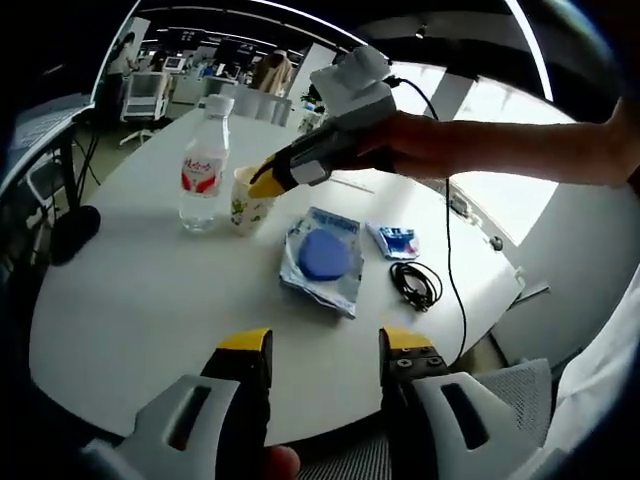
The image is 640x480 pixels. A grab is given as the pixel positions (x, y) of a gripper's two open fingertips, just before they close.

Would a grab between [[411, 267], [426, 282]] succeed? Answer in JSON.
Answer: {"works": false, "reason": "finger_hits_object"}

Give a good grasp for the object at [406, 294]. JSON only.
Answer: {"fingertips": [[420, 290], [437, 308]]}

